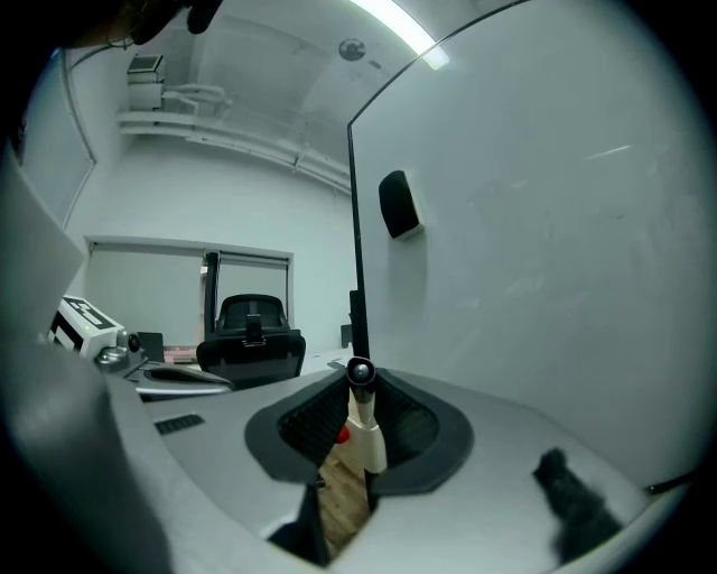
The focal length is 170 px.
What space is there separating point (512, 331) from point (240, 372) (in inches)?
37.76

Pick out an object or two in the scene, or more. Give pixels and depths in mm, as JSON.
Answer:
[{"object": "white whiteboard marker", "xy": [364, 432], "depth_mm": 172}]

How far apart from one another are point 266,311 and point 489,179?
88.0 centimetres

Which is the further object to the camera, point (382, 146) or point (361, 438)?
point (382, 146)

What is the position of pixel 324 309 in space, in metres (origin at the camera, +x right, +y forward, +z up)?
(-0.417, 1.887, -0.268)

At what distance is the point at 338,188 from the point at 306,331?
6.237 ft

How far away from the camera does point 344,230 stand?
224.8 cm

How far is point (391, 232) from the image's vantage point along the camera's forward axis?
25.4cm

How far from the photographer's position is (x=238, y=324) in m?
0.658

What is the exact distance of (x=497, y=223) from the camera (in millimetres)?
156

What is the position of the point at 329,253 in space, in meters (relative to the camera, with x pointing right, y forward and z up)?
(-0.383, 2.045, 0.402)

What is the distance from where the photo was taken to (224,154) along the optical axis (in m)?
1.281

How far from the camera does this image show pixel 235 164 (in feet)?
4.510

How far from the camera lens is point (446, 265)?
8.22 inches

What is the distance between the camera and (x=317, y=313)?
6.000 ft

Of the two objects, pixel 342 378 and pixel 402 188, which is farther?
pixel 402 188

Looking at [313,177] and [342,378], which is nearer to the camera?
[342,378]

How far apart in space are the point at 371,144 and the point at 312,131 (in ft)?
6.868
